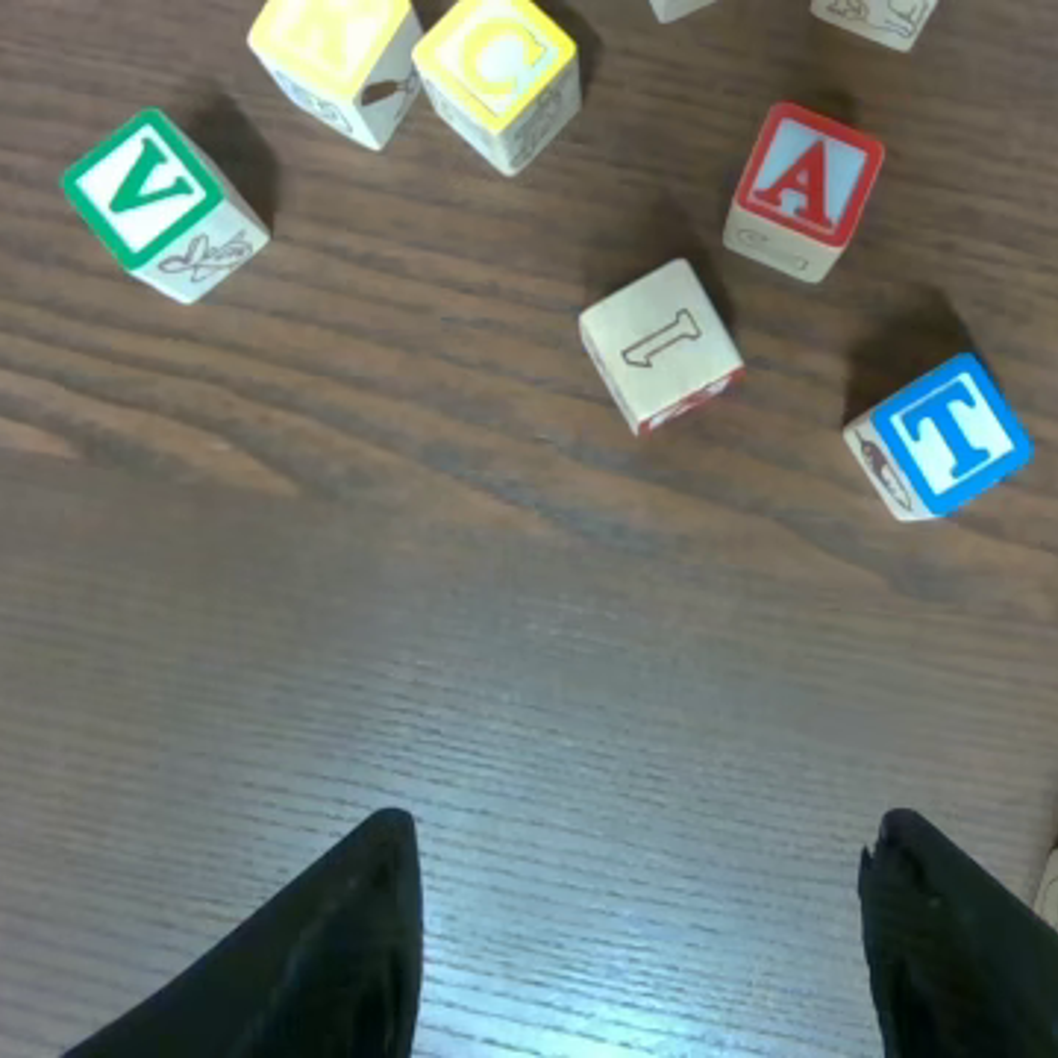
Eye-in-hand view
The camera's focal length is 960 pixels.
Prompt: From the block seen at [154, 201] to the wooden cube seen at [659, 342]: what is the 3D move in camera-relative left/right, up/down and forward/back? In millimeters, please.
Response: 120 right, 34 down and 0 forward

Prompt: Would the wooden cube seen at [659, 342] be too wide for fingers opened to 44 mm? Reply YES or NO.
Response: NO.

